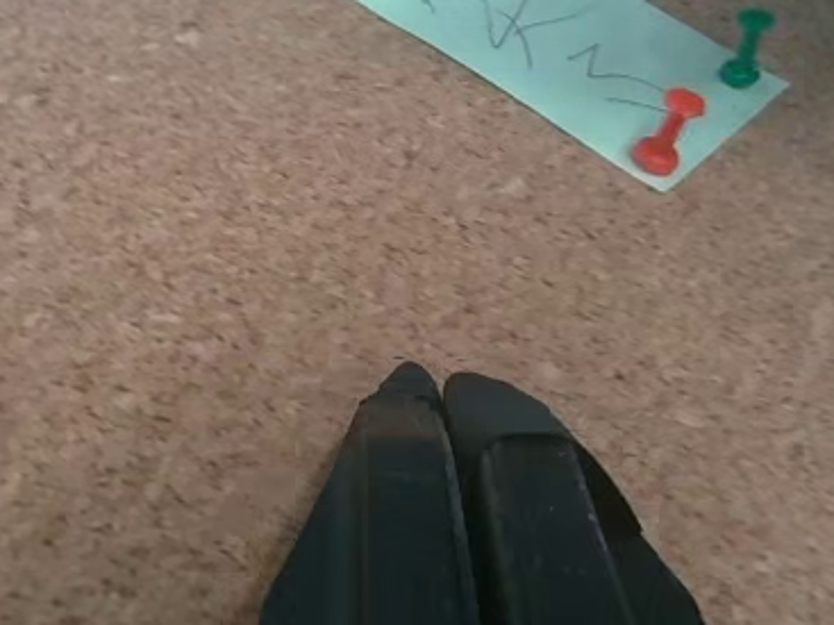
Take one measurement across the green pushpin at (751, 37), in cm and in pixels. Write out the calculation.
Real size ≈ 1.4 cm
Opposite edges: (735, 88), (761, 10)
Size in the image = √((761 − 735)² + (88 − 10)²) = 82 px
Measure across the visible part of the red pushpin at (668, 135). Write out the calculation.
Real size ≈ 1.5 cm
Opposite edges: (645, 172), (696, 94)
Size in the image = √((696 − 645)² + (172 − 94)²) = 93 px
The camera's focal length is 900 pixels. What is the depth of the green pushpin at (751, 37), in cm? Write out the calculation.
Distance = focal length × real size / size in the image = 900 × 1.4 / 82 = 15.4 cm
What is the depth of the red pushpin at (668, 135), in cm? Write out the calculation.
Distance = focal length × real size / size in the image = 900 × 1.5 / 93 = 14.5 cm
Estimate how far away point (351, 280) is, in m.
0.121
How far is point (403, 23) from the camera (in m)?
0.165
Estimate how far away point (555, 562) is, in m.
0.066
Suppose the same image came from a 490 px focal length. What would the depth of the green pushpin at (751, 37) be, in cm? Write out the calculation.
Distance = focal length × real size / size in the image = 490 × 1.4 / 82 = 8.4 cm
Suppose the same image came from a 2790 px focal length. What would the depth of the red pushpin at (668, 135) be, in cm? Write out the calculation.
Distance = focal length × real size / size in the image = 2790 × 1.5 / 93 = 45.0 cm
